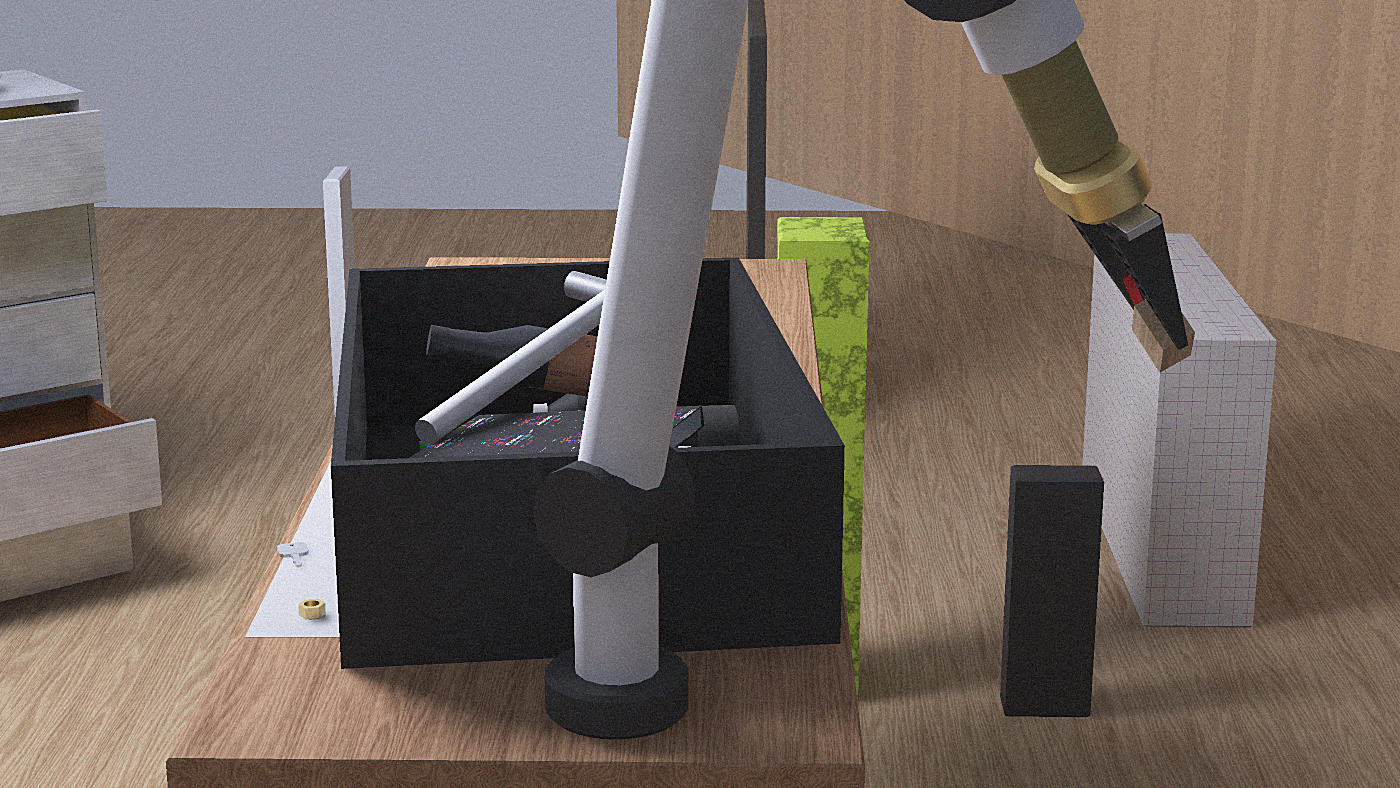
### For the surface at 545,248 and the nut at 312,609, which is farther from the camera?
That's the surface at 545,248.

### For the surface at 1221,4 and the key at 293,551, which is farther from the camera?
That's the surface at 1221,4.

### For the surface at 1265,639 and the hammer at 519,360, which is farther from the camera?
That's the surface at 1265,639.

### For the surface at 408,658 and the surface at 390,447, which is farther from the camera?
That's the surface at 390,447.

### For the surface at 496,343 and the surface at 860,34, which is farther from the camera?
That's the surface at 860,34.

